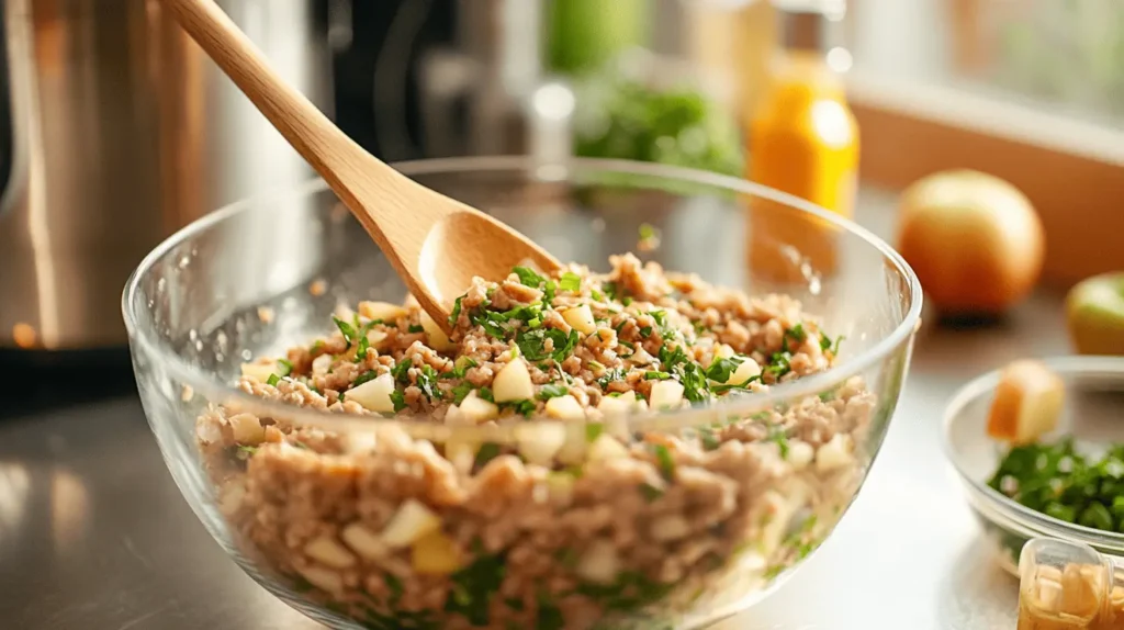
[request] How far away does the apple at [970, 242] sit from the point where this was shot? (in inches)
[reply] 37.5 in
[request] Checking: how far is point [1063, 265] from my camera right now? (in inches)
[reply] 40.6 in
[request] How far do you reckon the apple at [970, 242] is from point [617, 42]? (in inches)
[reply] 14.3 in
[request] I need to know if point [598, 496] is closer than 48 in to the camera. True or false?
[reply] true
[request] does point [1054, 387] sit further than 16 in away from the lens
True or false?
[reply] true
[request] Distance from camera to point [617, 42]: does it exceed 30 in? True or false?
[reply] true
